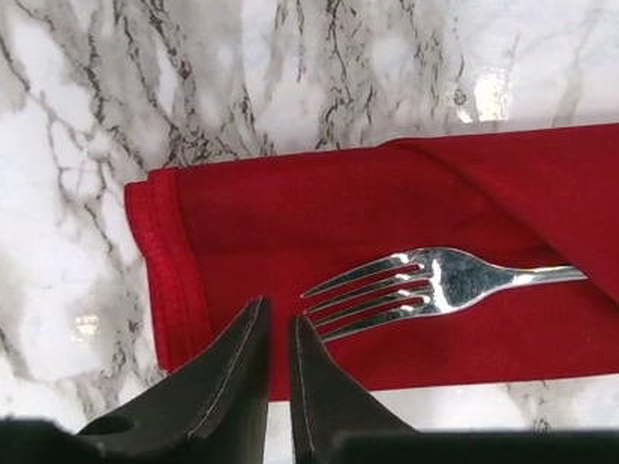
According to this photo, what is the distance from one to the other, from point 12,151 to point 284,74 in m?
0.084

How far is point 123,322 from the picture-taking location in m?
0.195

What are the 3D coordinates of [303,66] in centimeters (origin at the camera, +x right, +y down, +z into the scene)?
(-0.2, -4.7, 16.7)

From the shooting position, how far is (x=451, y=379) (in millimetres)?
189

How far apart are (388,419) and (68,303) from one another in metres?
0.144

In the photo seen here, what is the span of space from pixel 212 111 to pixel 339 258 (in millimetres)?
57

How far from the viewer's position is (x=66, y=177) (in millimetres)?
177

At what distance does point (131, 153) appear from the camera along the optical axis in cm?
17.5

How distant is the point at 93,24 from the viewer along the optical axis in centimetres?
16.2

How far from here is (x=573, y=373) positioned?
0.188 m

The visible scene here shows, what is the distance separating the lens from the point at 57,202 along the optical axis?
0.179 metres

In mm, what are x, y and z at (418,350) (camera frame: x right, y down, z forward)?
(35, 38, 186)

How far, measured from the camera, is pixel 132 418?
0.259 feet

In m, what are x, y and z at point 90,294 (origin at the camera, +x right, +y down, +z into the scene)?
(-0.072, 0.021, 0.191)

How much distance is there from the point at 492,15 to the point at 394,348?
10.2 cm

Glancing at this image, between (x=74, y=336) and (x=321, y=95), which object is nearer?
(x=321, y=95)

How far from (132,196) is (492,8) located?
0.367ft

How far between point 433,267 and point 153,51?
4.06 inches

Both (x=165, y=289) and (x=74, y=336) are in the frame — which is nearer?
(x=165, y=289)

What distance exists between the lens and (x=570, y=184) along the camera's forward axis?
164 mm
